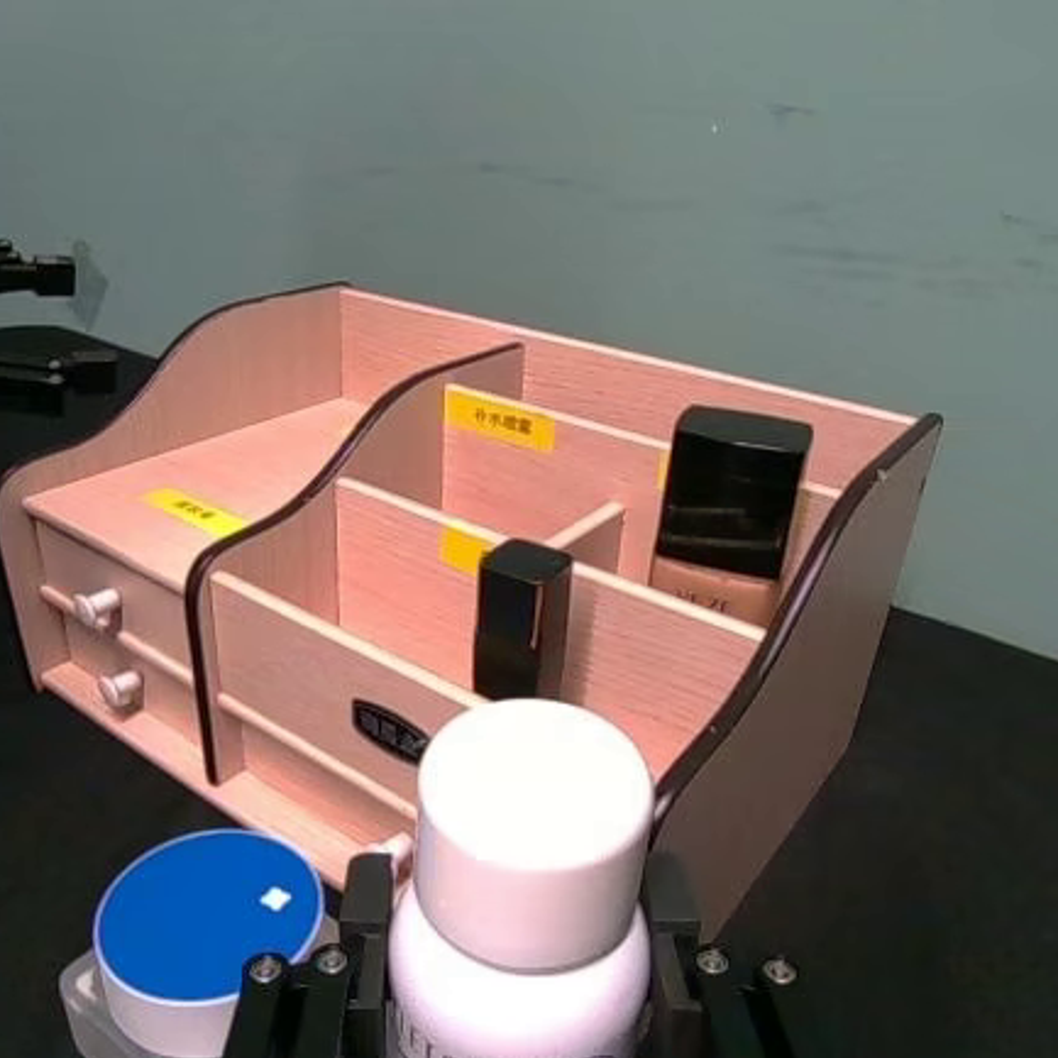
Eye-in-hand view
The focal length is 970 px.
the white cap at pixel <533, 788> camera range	136 millimetres
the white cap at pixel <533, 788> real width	31 millimetres
